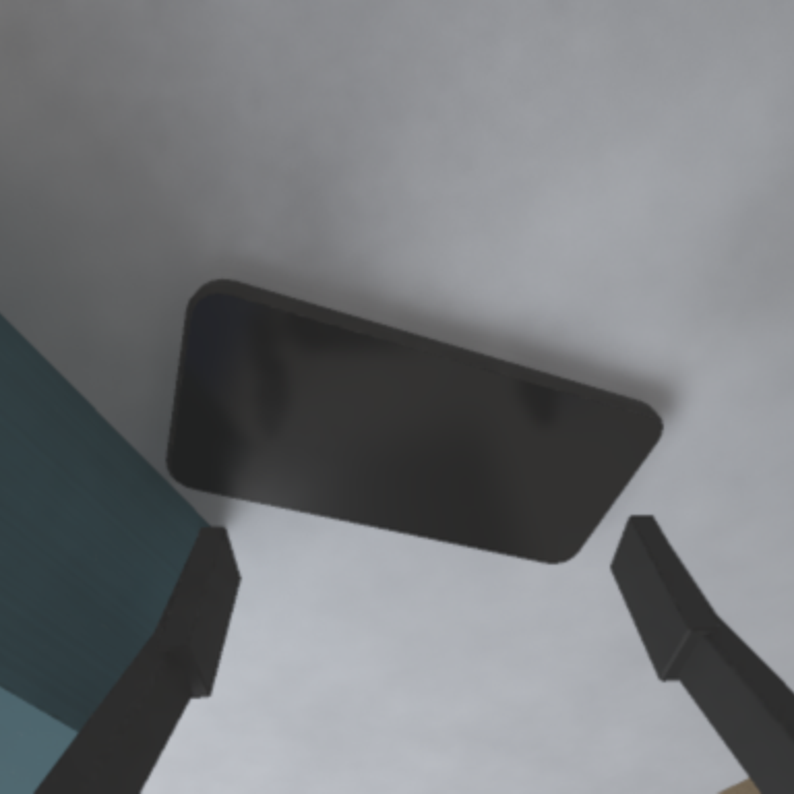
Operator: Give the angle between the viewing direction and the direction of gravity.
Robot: 31 deg
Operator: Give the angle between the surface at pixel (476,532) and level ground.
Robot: 0 deg
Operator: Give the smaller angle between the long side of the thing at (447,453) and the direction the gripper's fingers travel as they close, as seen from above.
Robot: 19 deg
